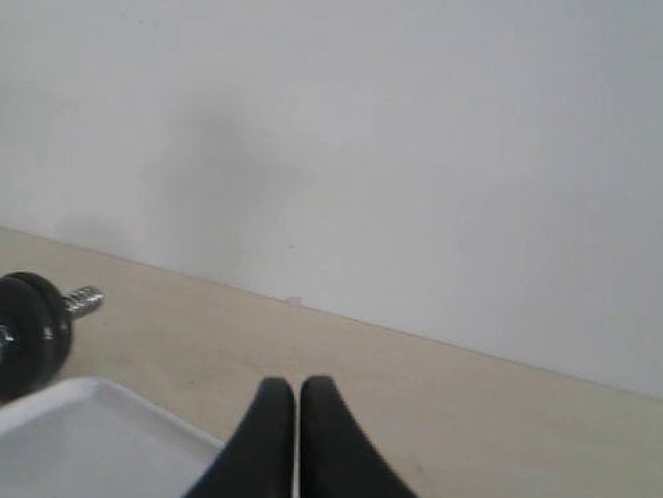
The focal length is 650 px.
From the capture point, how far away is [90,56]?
727 millimetres

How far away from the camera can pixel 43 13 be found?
73.0 cm

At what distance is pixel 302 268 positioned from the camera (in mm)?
725

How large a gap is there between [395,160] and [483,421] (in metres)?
0.261

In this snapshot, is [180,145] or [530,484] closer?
[530,484]

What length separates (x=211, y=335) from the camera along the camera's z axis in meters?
0.644

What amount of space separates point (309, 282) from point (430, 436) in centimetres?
24.7

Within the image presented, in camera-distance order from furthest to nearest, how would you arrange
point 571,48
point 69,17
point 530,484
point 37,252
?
point 37,252 → point 69,17 → point 571,48 → point 530,484

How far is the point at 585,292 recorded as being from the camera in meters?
0.642

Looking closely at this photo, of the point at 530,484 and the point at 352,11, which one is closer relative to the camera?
the point at 530,484

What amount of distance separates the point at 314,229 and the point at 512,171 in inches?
8.37

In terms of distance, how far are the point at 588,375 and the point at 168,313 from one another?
1.412 ft

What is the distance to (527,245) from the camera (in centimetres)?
64.5

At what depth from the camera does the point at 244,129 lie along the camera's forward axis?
0.696 m

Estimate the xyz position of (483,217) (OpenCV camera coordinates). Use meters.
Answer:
(0.149, -0.031, 0.649)

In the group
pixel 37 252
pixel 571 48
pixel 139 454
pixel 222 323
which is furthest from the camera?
pixel 37 252

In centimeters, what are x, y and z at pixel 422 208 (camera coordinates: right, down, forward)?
(9.2, -4.1, 66.4)

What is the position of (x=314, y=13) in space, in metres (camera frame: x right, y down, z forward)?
(-0.017, -0.230, 0.639)

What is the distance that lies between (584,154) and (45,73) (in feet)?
1.942

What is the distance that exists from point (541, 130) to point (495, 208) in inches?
3.30

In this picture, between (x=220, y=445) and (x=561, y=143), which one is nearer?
(x=220, y=445)

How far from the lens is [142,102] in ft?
2.375

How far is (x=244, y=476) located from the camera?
8.2cm
